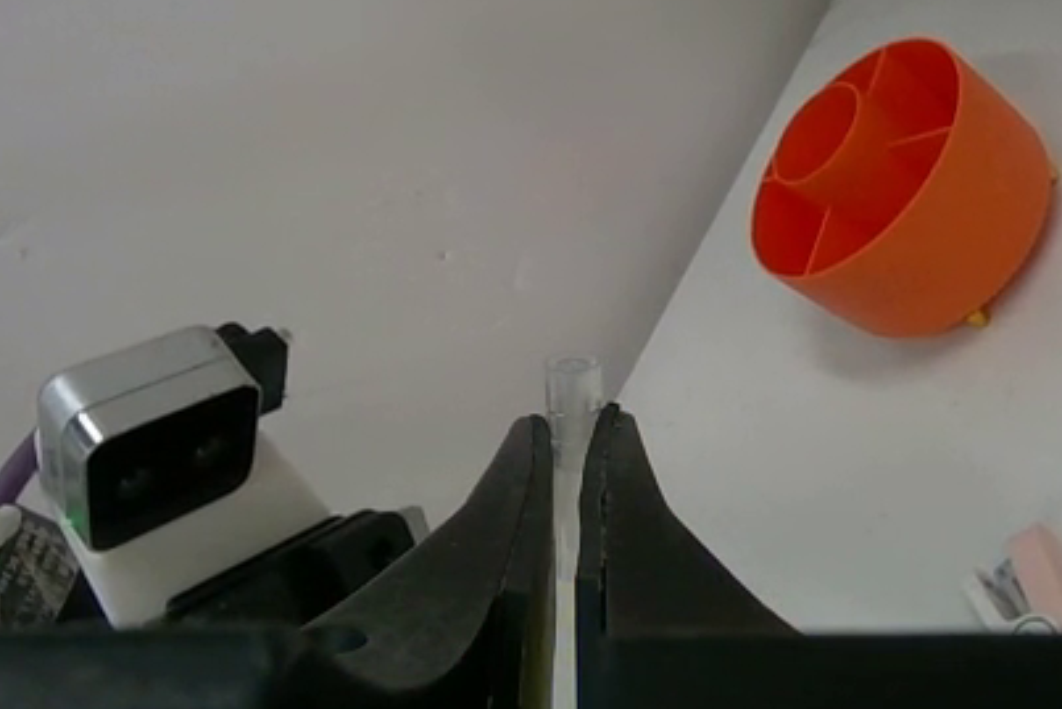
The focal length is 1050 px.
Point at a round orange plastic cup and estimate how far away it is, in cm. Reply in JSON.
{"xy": [905, 196], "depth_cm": 53.3}
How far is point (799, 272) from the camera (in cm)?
57.1
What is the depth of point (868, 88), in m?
0.596
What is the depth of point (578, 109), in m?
0.829
